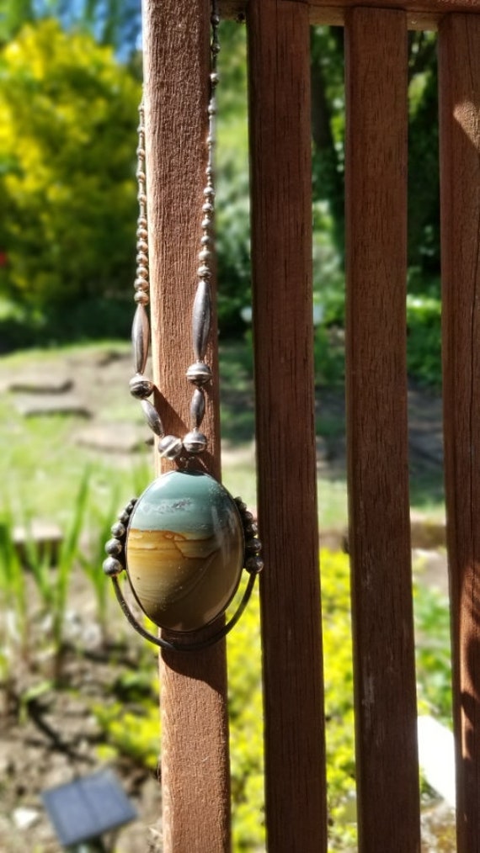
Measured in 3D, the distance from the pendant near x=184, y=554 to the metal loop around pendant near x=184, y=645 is 4 cm.
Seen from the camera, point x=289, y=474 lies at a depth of 46 cm.
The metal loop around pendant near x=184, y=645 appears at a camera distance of 45 cm.
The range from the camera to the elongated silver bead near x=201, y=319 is 44 cm.
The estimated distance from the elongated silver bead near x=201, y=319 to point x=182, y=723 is 14 cm.
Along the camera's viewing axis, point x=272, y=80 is 45 cm out.
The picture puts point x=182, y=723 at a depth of 45 cm.
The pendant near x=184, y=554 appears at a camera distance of 43 cm.
